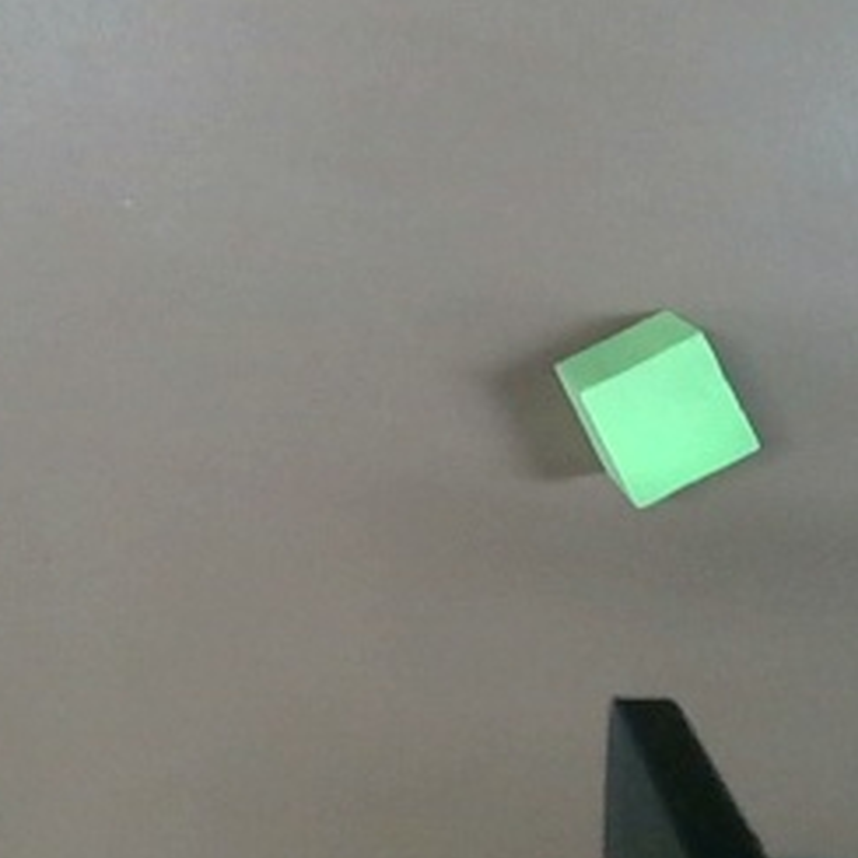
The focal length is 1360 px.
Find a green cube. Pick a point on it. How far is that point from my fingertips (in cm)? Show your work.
Where the fingertips would meet: at (209, 769), depth: about 16.4 cm
Green cube: at (660, 414), depth: about 59.5 cm
Forward = object depth - fingertip depth = 59.5 - 16.4 = 43.1 cm
Right of the fingertips: about 17.1 cm
Down from the fingertips: about 0.7 cm
Distance = sqrt(forward^2 + right^2 + down^2) = sqrt(43.1^2 + 17.1^2 + 0.7^2) = 46.4 cm
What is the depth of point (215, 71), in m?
0.643
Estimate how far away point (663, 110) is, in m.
0.643
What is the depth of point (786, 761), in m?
0.672
